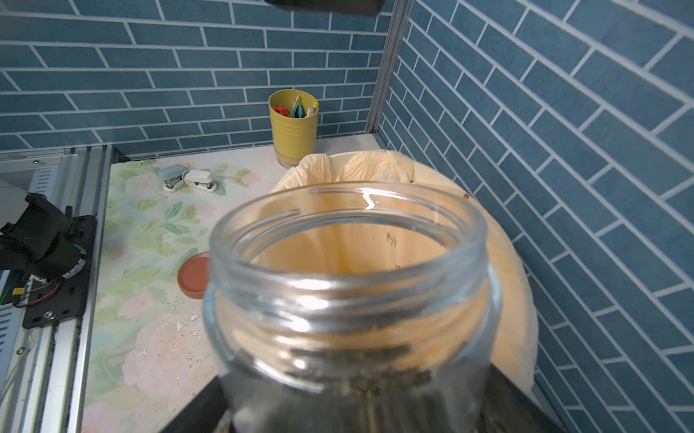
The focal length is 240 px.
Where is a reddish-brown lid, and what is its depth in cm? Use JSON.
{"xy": [193, 275], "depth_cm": 45.8}
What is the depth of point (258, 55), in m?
0.577
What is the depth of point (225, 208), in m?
0.566
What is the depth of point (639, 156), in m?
0.312
